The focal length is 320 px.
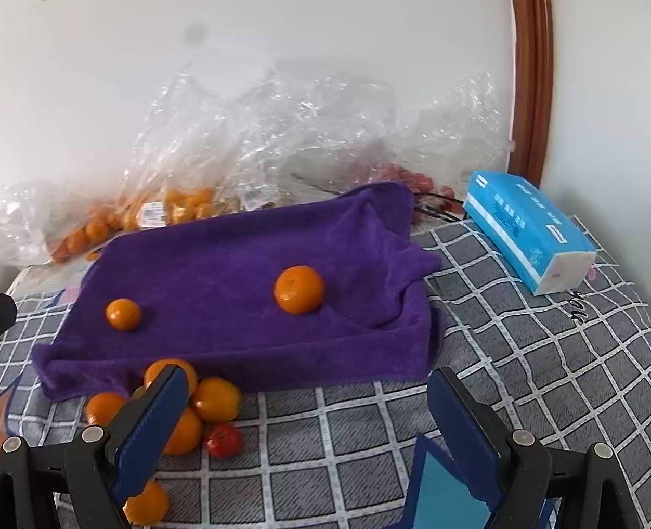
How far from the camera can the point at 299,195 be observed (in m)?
0.394

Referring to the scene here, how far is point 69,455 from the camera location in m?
0.048

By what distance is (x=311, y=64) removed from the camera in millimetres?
419

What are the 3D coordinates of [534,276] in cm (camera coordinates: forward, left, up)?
(26.0, -20.1, -0.9)

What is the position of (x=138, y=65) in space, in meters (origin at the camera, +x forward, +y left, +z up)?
(0.370, 0.289, 0.322)

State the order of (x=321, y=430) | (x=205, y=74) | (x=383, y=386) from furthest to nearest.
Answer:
(x=205, y=74) > (x=383, y=386) > (x=321, y=430)

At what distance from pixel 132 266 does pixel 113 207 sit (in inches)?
7.16

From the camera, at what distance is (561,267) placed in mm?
243

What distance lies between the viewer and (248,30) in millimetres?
375

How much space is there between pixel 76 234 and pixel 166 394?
47.3cm

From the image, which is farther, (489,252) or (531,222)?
(489,252)

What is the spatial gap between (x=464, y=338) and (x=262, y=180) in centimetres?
29.1

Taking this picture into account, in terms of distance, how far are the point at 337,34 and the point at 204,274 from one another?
39.6 centimetres

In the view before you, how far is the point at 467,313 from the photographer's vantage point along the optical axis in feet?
0.872

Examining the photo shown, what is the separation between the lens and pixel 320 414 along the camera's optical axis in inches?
7.95

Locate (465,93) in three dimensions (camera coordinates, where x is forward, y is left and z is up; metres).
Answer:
(0.389, -0.207, 0.252)

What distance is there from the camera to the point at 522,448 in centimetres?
6.1

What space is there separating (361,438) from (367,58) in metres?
0.493

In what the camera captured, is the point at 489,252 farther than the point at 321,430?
Yes

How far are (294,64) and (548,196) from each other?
0.506 m

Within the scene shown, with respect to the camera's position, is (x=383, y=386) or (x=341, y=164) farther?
(x=341, y=164)

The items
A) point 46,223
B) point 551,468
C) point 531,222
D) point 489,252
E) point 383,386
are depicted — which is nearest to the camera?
point 551,468

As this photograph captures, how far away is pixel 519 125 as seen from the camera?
48.0 cm
